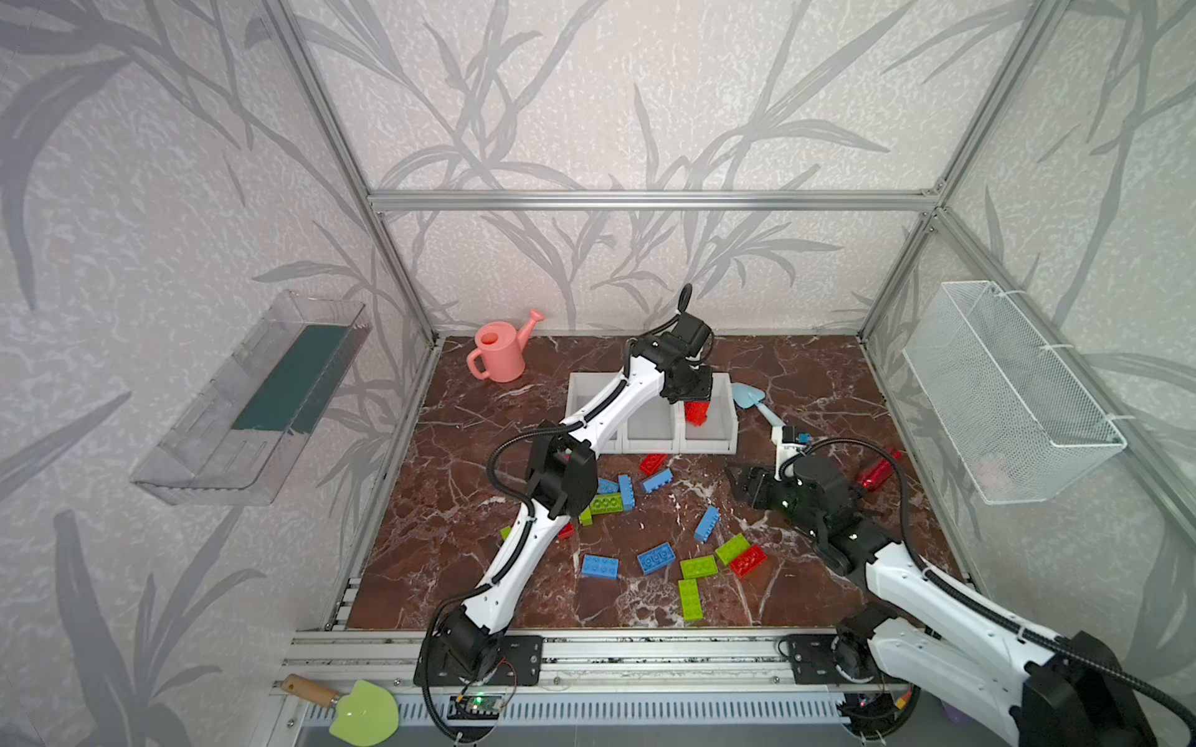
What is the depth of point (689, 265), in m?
1.119
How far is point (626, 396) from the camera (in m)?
0.676
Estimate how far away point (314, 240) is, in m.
0.834
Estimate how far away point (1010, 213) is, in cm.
81.5
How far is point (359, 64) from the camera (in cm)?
78.1
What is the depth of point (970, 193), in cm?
90.6
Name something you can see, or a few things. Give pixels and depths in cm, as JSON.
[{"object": "blue lego", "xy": [593, 566], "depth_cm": 83.5}, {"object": "blue lego right tilted", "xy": [711, 516], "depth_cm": 88.1}, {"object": "blue lego", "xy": [666, 477], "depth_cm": 93.6}, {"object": "red lego near bin", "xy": [651, 464], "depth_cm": 96.0}, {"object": "green spatula wooden handle", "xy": [365, 713], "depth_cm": 70.7}, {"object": "blue lego", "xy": [651, 560], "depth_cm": 83.7}]
